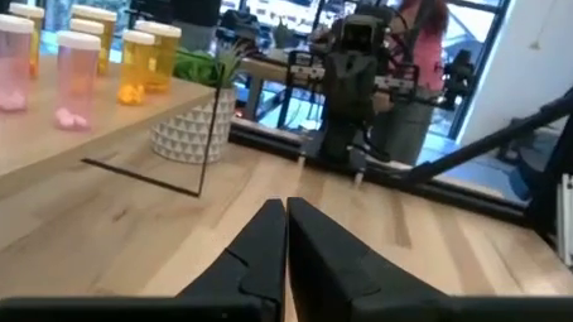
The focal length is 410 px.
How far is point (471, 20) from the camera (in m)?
3.783
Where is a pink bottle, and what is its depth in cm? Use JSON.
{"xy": [10, 28], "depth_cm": 25.9}
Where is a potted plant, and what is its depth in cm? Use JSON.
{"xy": [179, 137], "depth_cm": 62.9}
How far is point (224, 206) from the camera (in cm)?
53.6
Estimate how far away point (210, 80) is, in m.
0.633
